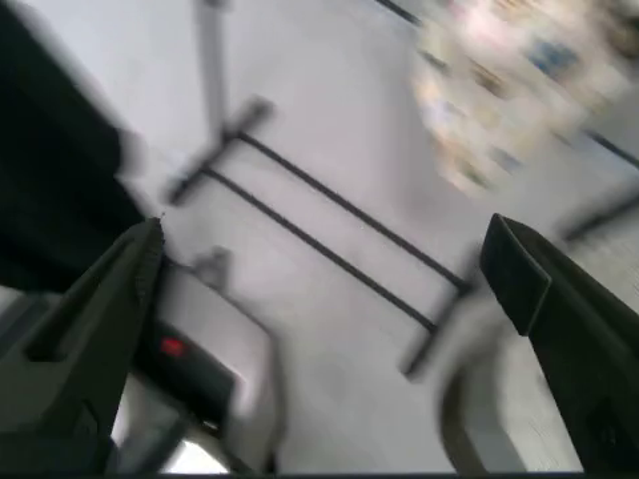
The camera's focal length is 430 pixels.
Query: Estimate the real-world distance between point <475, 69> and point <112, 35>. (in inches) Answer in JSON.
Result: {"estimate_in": 46.0}
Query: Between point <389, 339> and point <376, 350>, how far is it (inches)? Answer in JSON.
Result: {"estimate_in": 1.7}
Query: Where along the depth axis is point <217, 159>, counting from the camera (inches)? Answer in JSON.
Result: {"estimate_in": 45.0}
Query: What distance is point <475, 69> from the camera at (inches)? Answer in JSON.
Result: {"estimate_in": 20.1}
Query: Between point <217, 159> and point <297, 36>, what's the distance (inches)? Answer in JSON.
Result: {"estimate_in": 20.6}
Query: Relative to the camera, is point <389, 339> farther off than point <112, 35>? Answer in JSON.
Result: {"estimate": false}
